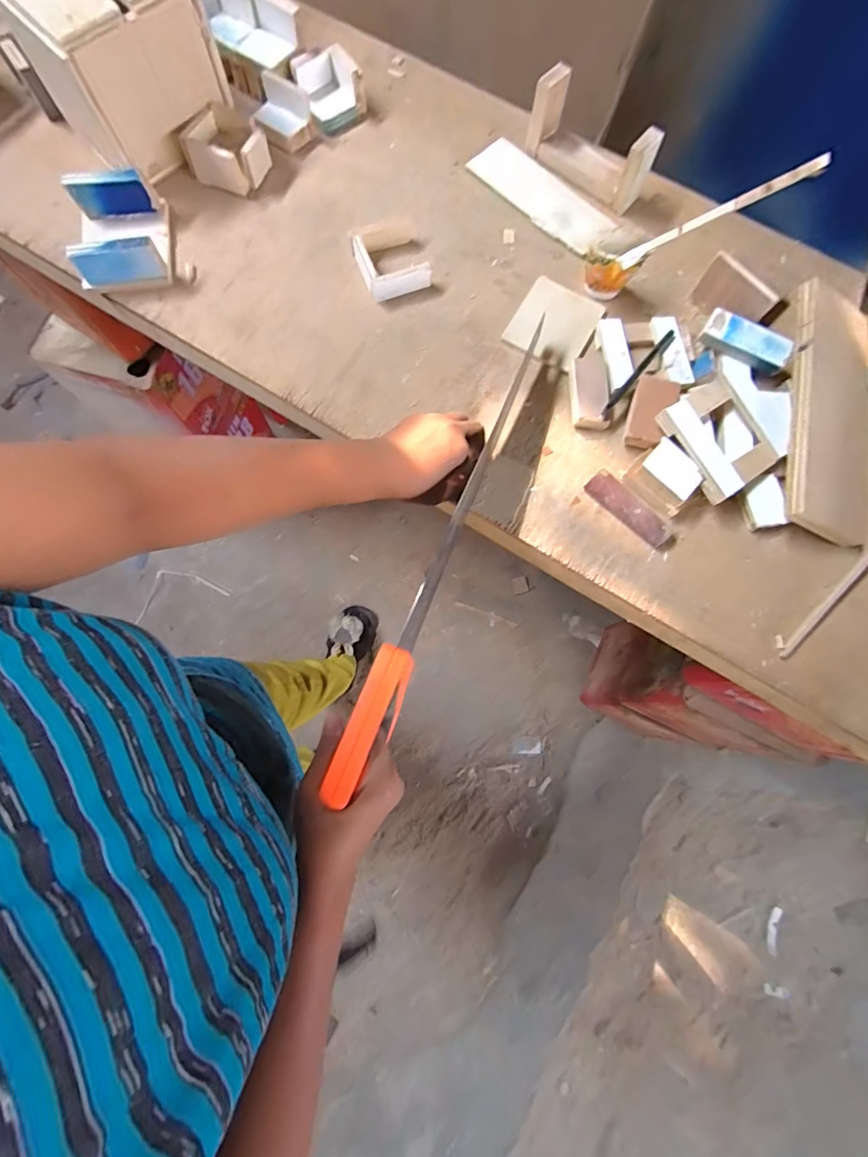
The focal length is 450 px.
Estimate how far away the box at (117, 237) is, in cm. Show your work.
Endpoints: (117, 169), (117, 291)
Physical size ≈ 14.0 cm
Size in pixels = 291 - 169 = 122 px
Depth = focal length × physical size / size in pixels = 450 × 14.0 / 122 = 51.6 cm
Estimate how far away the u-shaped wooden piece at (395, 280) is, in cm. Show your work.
Endpoints: (376, 225), (405, 296)
Physical size ≈ 9.1 cm
Size in pixels = √((405 - 376)² + (296 - 225)²) = 77 px
Depth = focal length × physical size / size in pixels = 450 × 9.1 / 77 = 53.2 cm
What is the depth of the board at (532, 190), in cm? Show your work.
Endpoints: (482, 151), (598, 242)
Physical size ≈ 18.7 cm
Size in pixels = √((598 - 482)² + (242 - 151)²) = 147 px
Depth = focal length × physical size / size in pixels = 450 × 18.7 / 147 = 57.2 cm
